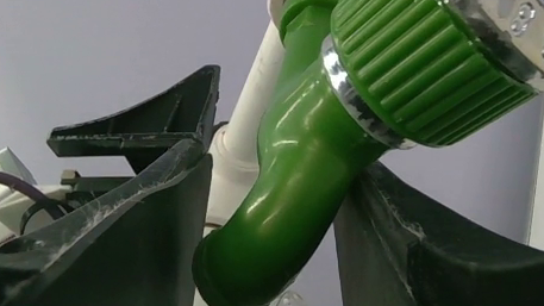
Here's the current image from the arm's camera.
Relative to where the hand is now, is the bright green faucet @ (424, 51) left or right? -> right
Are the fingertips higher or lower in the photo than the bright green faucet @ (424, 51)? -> lower
